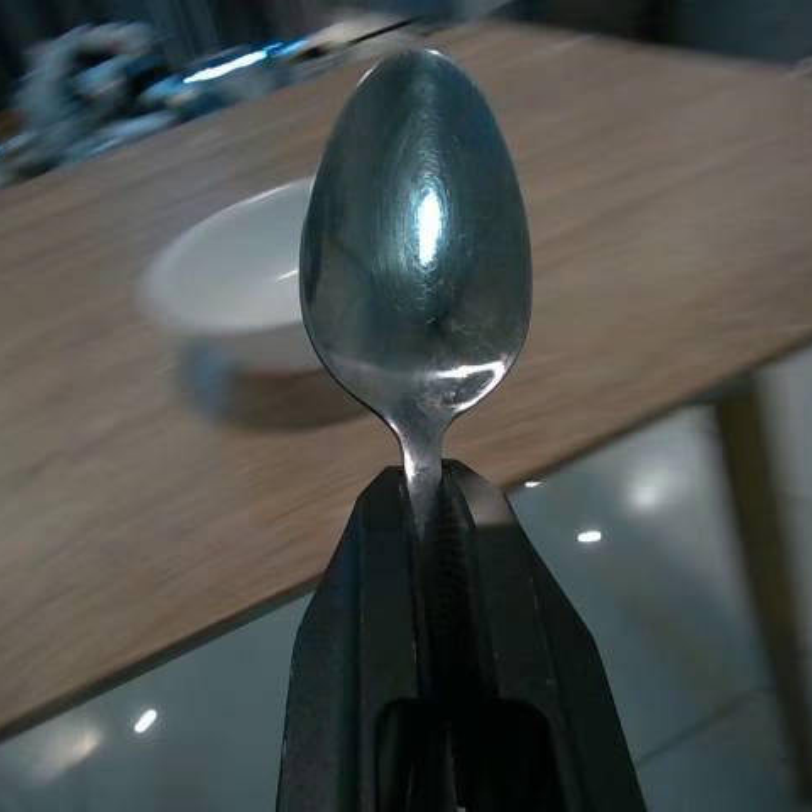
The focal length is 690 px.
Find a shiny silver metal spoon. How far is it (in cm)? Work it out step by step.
Position in the image: (416, 252)
Edges: (301, 294), (530, 294)
Apparent size = 530 - 301 = 229 px
Physical size ≈ 4.1 cm
Distance = focal length × physical size / apparent size = 690 × 4.1 / 229 = 12.4 cm
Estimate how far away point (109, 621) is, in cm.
23.6
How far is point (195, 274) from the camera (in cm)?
35.7
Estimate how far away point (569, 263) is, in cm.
33.6
